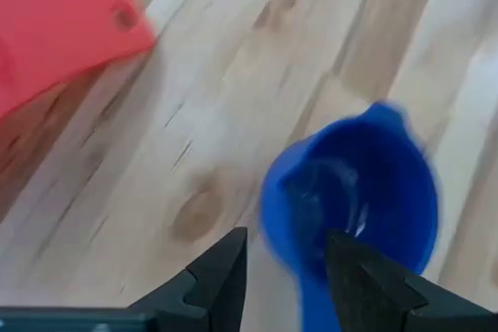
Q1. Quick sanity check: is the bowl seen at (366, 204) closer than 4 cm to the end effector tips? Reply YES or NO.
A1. NO

